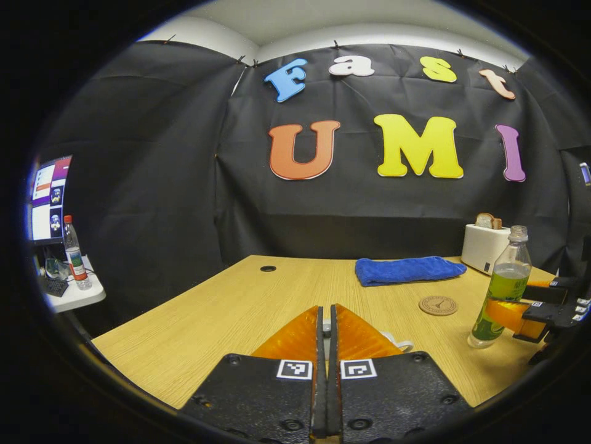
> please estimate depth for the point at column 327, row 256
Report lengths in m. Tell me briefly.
From the lens, the point at column 327, row 256 is about 0.726 m away.
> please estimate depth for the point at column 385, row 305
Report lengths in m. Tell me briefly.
From the lens, the point at column 385, row 305 is about 0.345 m away.
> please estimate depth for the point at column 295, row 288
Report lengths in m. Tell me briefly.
From the lens, the point at column 295, row 288 is about 0.477 m away.
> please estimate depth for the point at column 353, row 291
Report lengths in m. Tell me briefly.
From the lens, the point at column 353, row 291 is about 0.435 m away.
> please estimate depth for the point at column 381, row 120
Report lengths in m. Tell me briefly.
From the lens, the point at column 381, row 120 is about 0.618 m away.
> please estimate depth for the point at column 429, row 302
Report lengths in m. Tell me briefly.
From the lens, the point at column 429, row 302 is about 0.309 m away.
